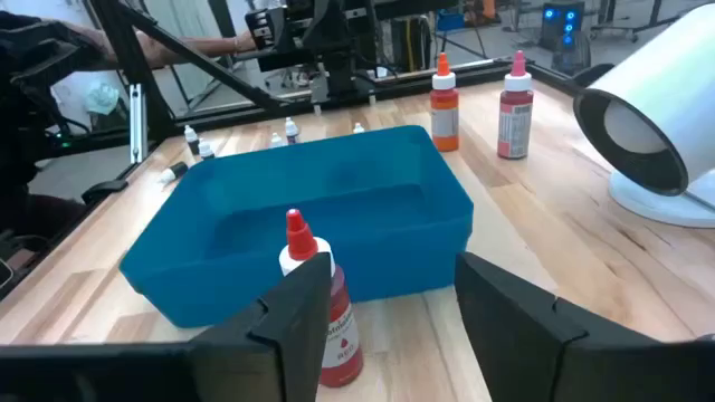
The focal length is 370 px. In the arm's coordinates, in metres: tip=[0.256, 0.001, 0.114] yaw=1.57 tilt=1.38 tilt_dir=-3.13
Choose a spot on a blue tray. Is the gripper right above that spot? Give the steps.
Blue tray: pixel (251, 240)
Spot straight below the gripper: below the picture
Gap right in the picture ≈ -0.133 m
Gap up in the picture ≈ 0.215 m
Picture right, in the arm's axes = (cos(yaw), sin(yaw)) = (cos(1.57), sin(1.57)) = (0.001, 1.000)
Picture up, in the arm's axes = (-sin(yaw), cos(yaw)) = (-1.000, 0.001)
Move = gap right · picture right + gap up · picture up = -0.133 · (0.001, 1.000) + 0.215 · (-1.000, 0.001) = (-0.215, -0.133) m
Goal = tip + move = (0.256, 0.001) + (-0.215, -0.133) = (0.041, -0.132) m
Length of the move = √((-0.215)² + (-0.133)²) = 0.253 m
Lined up (within 0.02 m)? 0.253 ≥ 0.02, so no
